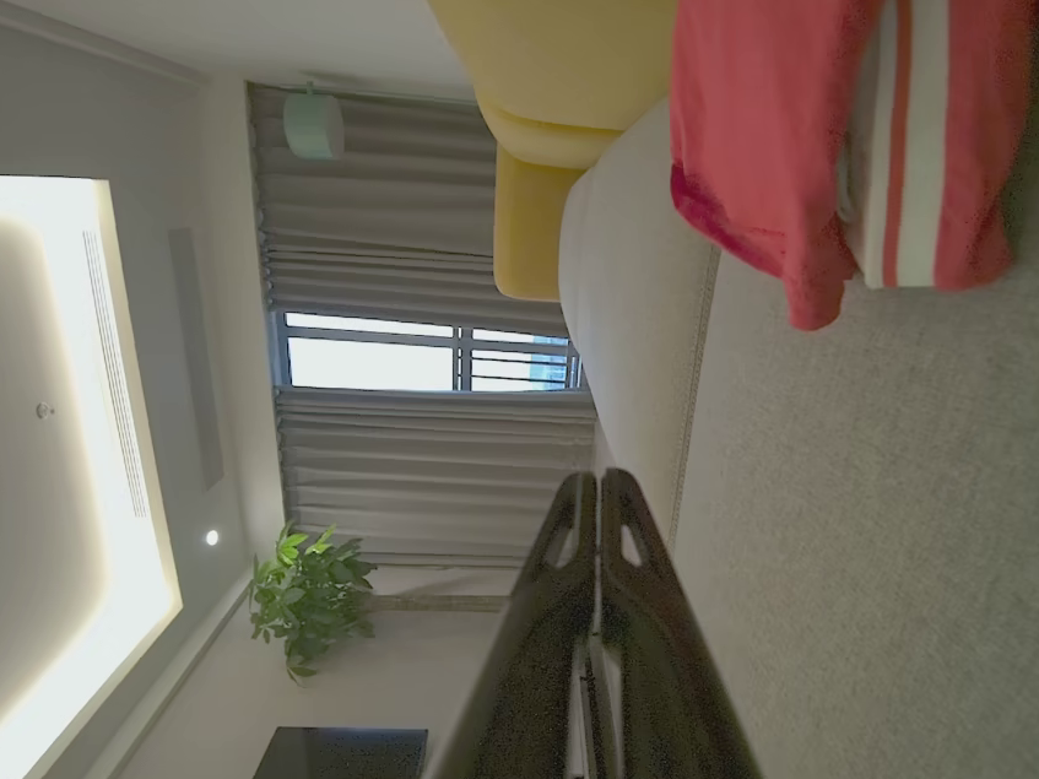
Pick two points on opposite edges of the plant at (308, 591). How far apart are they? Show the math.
Physical size ≈ 67.7 cm
Edges: (276, 544), (341, 639)
Size in the image = √((341 - 276)² + (639 - 544)²) = 115 px
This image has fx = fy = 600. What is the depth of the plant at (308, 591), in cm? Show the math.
Distance = focal length · physical size / size in the image = 600 · 67.7 / 115 = 353.2 cm
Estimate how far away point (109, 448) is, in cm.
282.8
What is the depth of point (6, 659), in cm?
221.9
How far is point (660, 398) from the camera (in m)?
0.64
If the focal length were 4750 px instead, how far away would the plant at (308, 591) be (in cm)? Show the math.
Distance = focal length · physical size / size in the image = 4750 · 67.7 / 115 = 2796.3 cm
